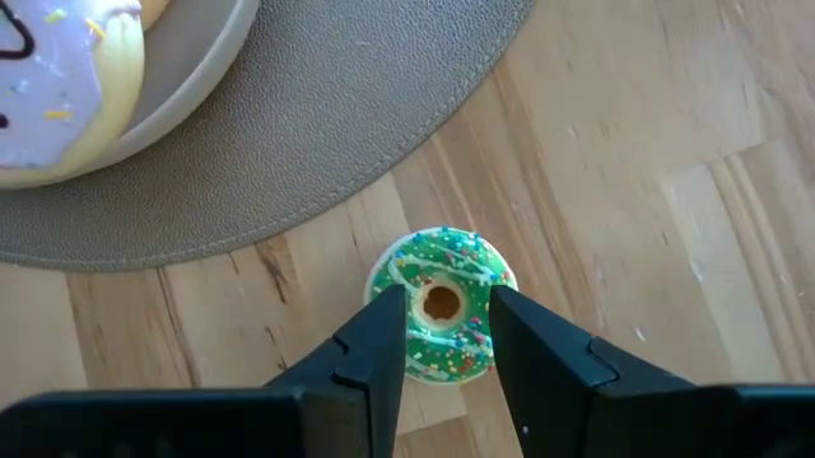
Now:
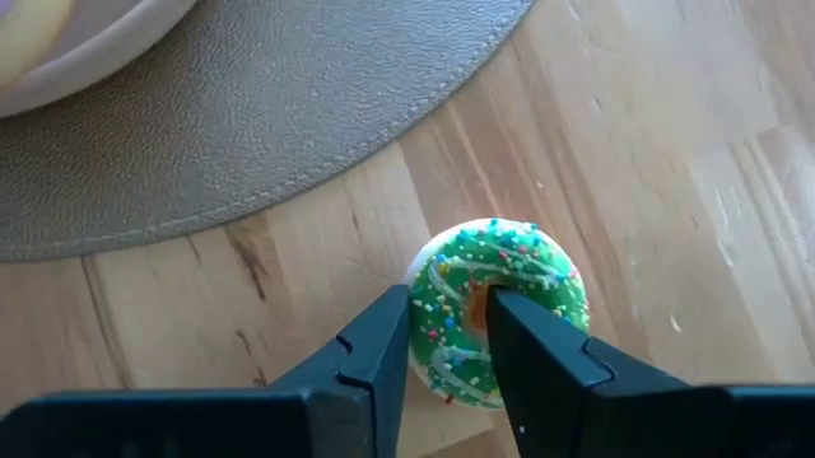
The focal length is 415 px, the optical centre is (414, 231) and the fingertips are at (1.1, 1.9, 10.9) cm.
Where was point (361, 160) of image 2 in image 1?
[359, 190]
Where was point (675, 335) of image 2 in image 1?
[640, 343]
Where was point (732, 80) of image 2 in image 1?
[716, 99]
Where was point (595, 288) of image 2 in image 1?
[562, 298]
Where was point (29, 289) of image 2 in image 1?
[124, 292]
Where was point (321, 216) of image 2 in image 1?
[327, 236]
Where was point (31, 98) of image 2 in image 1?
[119, 157]
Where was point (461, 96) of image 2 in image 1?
[445, 129]
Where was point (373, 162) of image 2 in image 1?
[369, 190]
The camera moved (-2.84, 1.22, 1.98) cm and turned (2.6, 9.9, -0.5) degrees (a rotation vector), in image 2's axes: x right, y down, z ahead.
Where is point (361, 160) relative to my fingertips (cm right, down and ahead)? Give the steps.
Match in image 1: (359, 190)
Lens distortion: small
Without the rotation = (359, 190) rotated by (-2.6, -9.9, 0.5) degrees = (284, 207)
Parallax in x = 284 - 361 = -77 px
Pixels from centre = 284 - 414 = -130 px
Depth = (focal length × move right - pixels from centre × move ahead) / parallax = (415 × (-2.84) - (-130) × 1.98) / (-77) = (-1178.6 - (-257.4)) / (-77) = -921.2 / (-77) = 12.0 cm
Right of the camera = (x - centre x) × depth / focal length = (361 - 414) × 12.0 / 415 = -1.5 cm
Down from the camera = (y - centre y) × depth / focal length = (160 - 231) × 12.0 / 415 = -2.1 cm
From the fingertips = (right, down, depth) - fingertips = (-1.5, -2.1, 12.0) - (1.1, 1.9, 10.9) = (-2.6, -4.0, 1.1) cm
Between the fingers? no
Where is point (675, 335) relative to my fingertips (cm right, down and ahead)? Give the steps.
Match in image 1: (640, 343)
Lens distortion: small
Without the rotation = (640, 343) rotated by (-2.6, -9.9, 0.5) degrees = (555, 356)
Parallax in x = 555 - 675 = -120 px
Pixels from centre = 555 - 414 = 141 px
Depth = (focal length × move right - pixels from centre × move ahead) / parallax = (415 × (-2.84) - 141 × 1.98) / (-120) = (-1178.6 - 279.18) / (-120) = -1457.78 / (-120) = 12.1 cm
Right of the camera = (x - centre x) × depth / focal length = (675 - 414) × 12.1 / 415 = 7.6 cm
Down from the camera = (y - centre y) × depth / focal length = (335 - 231) × 12.1 / 415 = 3.0 cm
From the fingertips = (right, down, depth) - fingertips = (7.6, 3.0, 12.1) - (1.1, 1.9, 10.9) = (6.5, 1.1, 1.2) cm
Between the fingers? no
